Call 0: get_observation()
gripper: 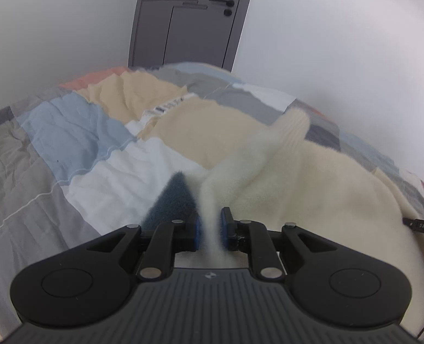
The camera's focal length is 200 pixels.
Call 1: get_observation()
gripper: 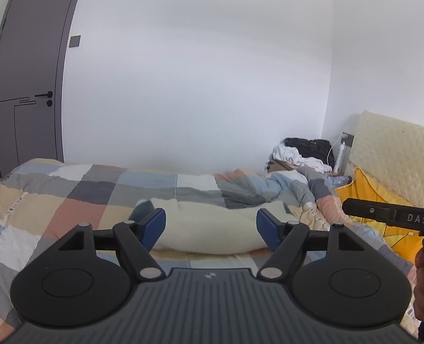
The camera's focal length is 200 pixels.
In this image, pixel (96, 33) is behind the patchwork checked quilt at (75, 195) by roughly 321 mm.
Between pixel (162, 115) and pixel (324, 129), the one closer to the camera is pixel (162, 115).
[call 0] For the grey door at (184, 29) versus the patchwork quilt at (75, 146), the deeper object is the grey door.
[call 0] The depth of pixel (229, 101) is 483 mm.
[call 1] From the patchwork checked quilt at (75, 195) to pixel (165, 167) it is 794 mm.
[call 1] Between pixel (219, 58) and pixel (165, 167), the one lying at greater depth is pixel (165, 167).
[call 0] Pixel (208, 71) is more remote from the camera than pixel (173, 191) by 483 mm.
